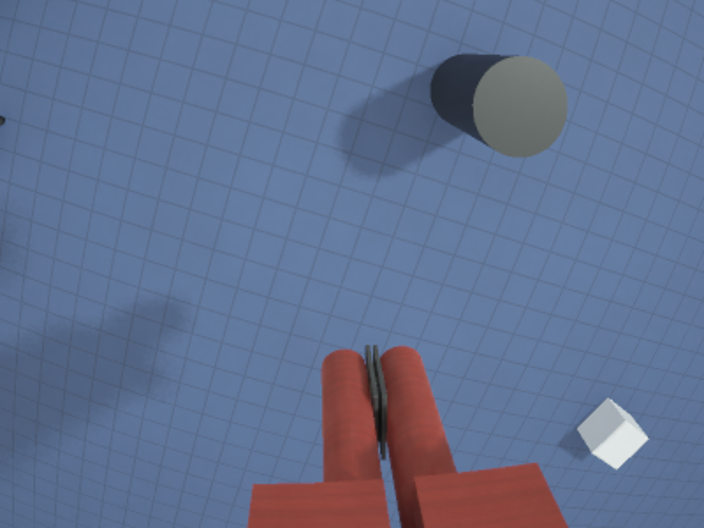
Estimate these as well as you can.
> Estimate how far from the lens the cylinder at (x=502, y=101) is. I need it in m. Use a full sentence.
From the viewpoint of this photo, the cylinder at (x=502, y=101) is 0.19 m away.
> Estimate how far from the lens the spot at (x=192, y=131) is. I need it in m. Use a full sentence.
From the viewpoint of this photo, the spot at (x=192, y=131) is 0.27 m away.
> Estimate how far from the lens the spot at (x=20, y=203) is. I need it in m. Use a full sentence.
From the viewpoint of this photo, the spot at (x=20, y=203) is 0.28 m away.
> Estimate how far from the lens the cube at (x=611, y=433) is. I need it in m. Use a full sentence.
From the viewpoint of this photo, the cube at (x=611, y=433) is 0.32 m away.
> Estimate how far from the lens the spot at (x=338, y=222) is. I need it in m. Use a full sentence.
From the viewpoint of this photo, the spot at (x=338, y=222) is 0.29 m away.
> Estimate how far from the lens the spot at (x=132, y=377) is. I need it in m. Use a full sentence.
From the viewpoint of this photo, the spot at (x=132, y=377) is 0.32 m away.
